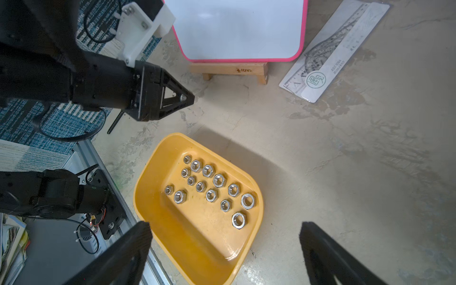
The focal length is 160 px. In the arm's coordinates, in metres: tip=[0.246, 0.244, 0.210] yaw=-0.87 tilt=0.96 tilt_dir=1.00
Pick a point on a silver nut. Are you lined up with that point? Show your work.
Silver nut: at (181, 194)
Spot straight below the gripper: (273, 225)
Offset right in the picture ≈ -0.190 m
Offset up in the picture ≈ 0.054 m
Picture right, in the arm's axes = (cos(yaw), sin(yaw)) = (cos(-0.87), sin(-0.87)) = (0.645, -0.764)
Picture up, in the arm's axes = (-sin(yaw), cos(yaw)) = (0.764, 0.645)
Move = offset right × picture right + offset up × picture up = -0.190 × (0.645, -0.764) + 0.054 × (0.764, 0.645) = (-0.081, 0.180) m
Goal = tip + move = (0.246, 0.244) + (-0.081, 0.180) = (0.165, 0.424) m
Distance to move = √((-0.081)² + 0.180²) = 0.197 m
Lined up (within 0.02 m)? 0.197 ≥ 0.02, so no
